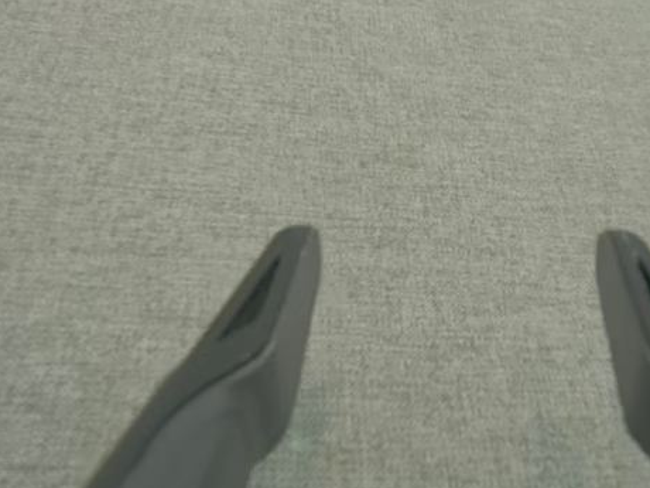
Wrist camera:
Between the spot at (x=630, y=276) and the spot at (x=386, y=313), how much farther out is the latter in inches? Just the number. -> 2.2
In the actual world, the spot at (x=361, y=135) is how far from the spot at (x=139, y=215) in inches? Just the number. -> 2.3
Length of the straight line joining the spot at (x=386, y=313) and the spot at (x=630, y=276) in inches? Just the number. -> 2.5
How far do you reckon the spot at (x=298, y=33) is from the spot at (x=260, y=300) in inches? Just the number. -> 5.4
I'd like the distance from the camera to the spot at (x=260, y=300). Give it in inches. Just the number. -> 3.6
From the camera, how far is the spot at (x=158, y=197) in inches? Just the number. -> 6.3
